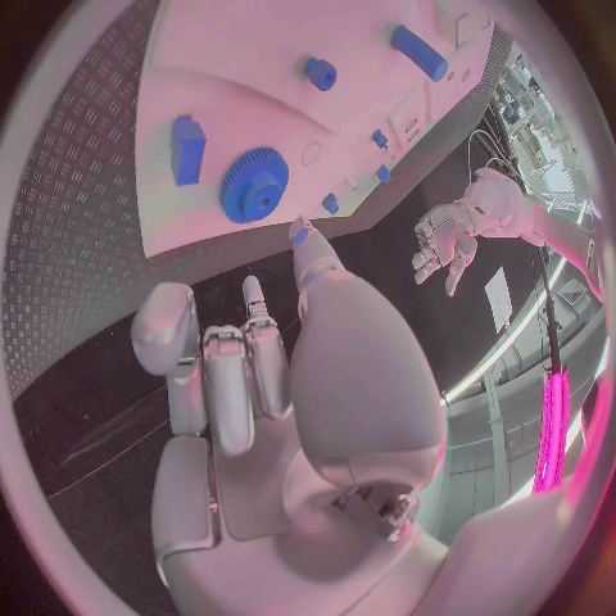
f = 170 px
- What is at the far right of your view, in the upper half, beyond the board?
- It is another robotic hand attached to an arm.
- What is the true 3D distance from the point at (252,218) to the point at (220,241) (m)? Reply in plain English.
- roughly 0.059 m
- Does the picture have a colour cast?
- Yes, a pinkish tint.
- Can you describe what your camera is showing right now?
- A pale robotic hand fills the lower part of a wide, round fisheye view, reaching toward a light-coloured board with several blue parts on it. A second robotic hand and arm are visible on the right. Behind them are a dark floor and a brightly lit room.
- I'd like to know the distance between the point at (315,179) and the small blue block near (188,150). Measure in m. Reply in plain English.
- Estimated: 0.155 m.
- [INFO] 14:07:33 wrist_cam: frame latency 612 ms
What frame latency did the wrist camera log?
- The logged frame latency was 612 ms.
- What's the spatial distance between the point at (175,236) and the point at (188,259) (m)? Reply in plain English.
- About 0.040 m apart.
